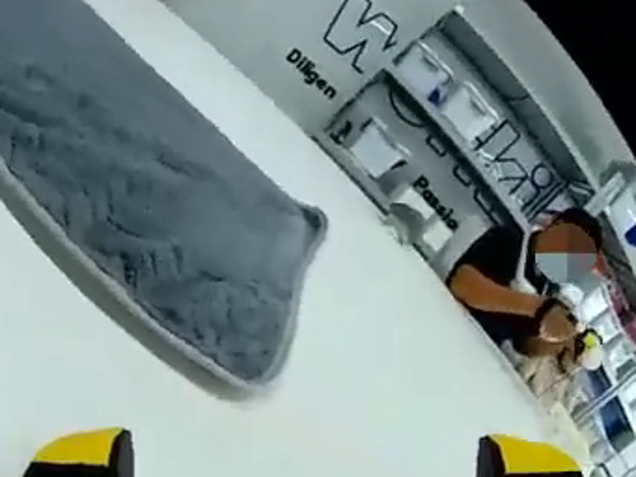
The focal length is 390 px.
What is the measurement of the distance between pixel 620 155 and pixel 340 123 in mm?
2665

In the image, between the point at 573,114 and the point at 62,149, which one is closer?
the point at 62,149

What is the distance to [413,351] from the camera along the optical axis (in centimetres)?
43.3

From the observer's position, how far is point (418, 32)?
272.9cm

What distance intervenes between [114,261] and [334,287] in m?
0.24

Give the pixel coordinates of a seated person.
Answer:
(519, 284)

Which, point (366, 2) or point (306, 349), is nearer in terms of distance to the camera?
point (306, 349)

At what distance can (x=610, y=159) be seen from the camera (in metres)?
2.85

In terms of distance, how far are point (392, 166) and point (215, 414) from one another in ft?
8.52

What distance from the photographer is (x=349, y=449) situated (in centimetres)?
20.7

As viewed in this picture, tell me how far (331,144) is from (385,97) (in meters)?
0.83

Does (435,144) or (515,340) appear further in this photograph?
(435,144)

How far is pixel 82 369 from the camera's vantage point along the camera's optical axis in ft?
0.39

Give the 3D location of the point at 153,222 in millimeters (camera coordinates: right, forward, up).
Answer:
(-95, 215, 10)

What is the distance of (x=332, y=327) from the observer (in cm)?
31.4

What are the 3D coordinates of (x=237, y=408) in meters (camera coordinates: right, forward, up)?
(-0.037, 0.168, -0.079)

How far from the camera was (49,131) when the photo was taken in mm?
189

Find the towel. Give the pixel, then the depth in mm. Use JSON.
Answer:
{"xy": [90, 163], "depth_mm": 205}

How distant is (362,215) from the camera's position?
824 mm
